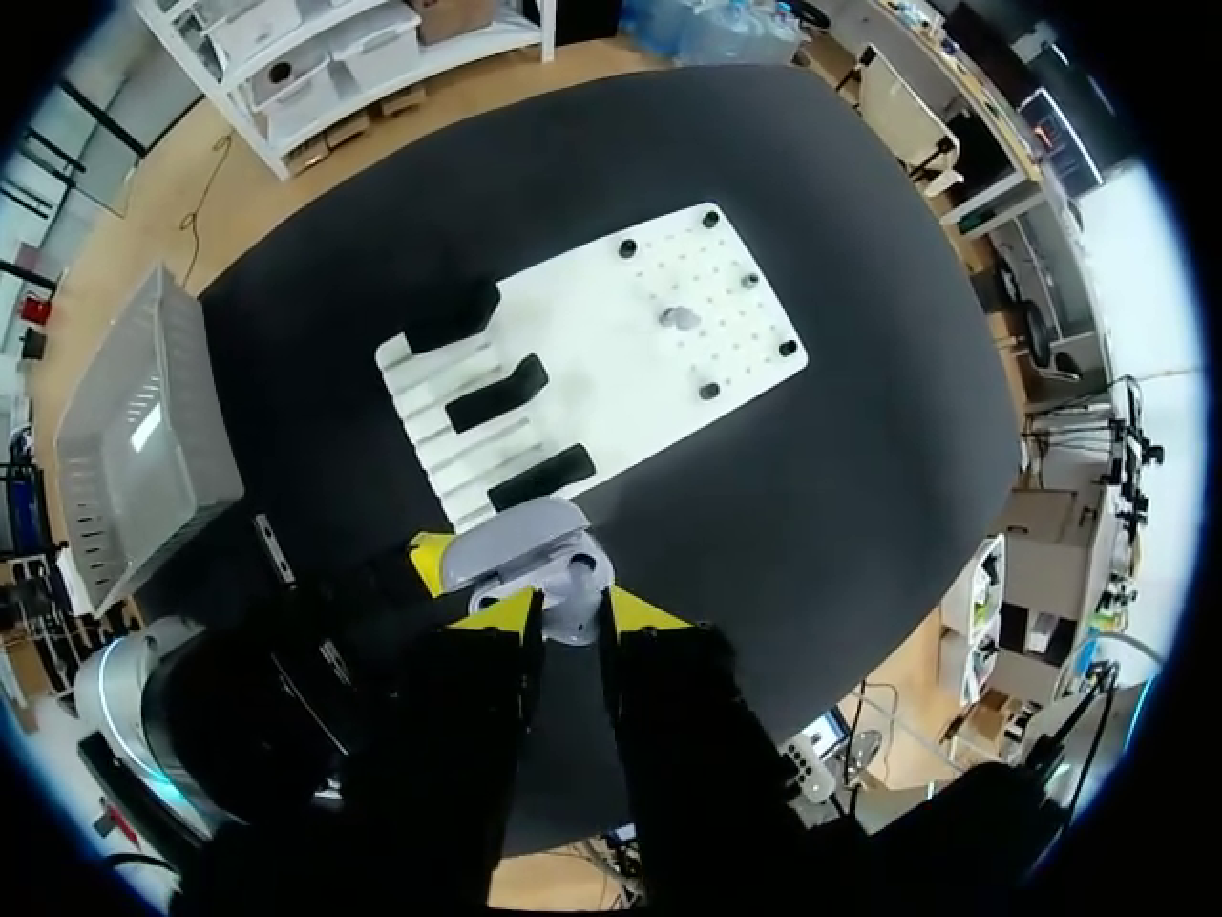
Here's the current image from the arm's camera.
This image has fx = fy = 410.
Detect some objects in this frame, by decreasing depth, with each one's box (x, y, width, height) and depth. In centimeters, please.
1. cardboard box: [286, 136, 44, 40], 93.8 cm
2. white pegboard tray: [376, 204, 432, 327], 27.4 cm

